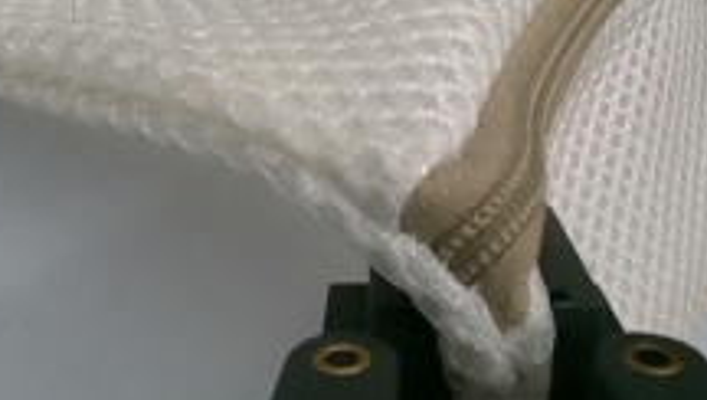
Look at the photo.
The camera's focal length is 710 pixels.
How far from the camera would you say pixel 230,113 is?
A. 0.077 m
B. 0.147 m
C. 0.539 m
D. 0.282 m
A. 0.077 m

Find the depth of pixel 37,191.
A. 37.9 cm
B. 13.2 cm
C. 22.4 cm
B. 13.2 cm

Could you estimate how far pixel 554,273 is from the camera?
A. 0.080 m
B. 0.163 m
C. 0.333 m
A. 0.080 m

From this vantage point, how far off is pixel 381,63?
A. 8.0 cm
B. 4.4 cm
A. 8.0 cm

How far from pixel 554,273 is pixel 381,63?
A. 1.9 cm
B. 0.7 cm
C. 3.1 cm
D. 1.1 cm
C. 3.1 cm

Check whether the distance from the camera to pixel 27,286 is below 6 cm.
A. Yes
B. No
B. No

